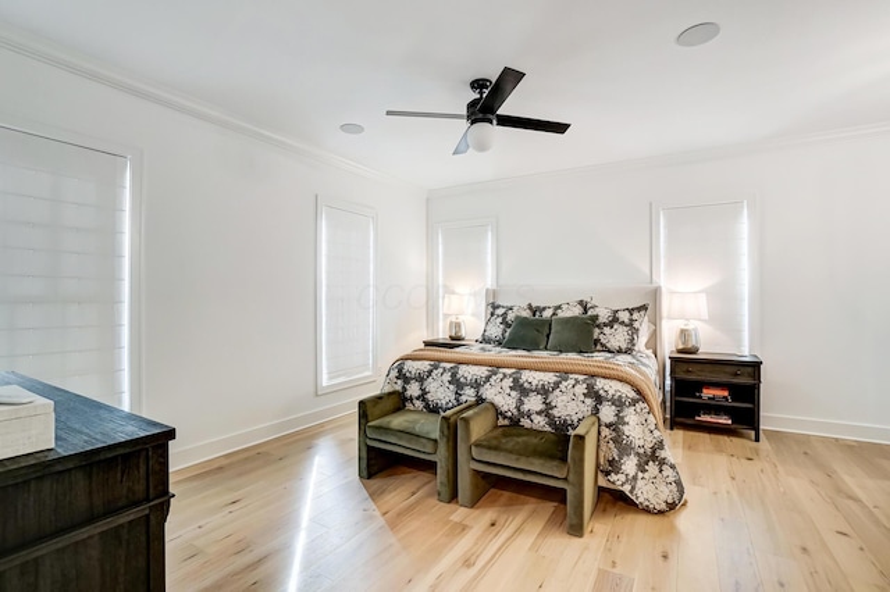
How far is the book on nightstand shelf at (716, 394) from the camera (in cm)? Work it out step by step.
Opposite edges: (697, 394), (731, 397)
Physical span: about 29.8 cm
Apparent span = sqrt((731 - 697)^2 + (397 - 394)^2) = 34 px
Focal length: about 430 px
Distance from the camera = focal length * physical span / apparent span = 430 * 29.8 / 34 = 376.9 cm
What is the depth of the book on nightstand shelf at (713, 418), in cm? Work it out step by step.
Opposite edges: (694, 417), (732, 420)
Physical span: about 33.3 cm
Apparent span = sqrt((732 - 694)^2 + (420 - 417)^2) = 38 px
Distance from the camera = focal length * physical span / apparent span = 430 * 33.3 / 38 = 376.8 cm
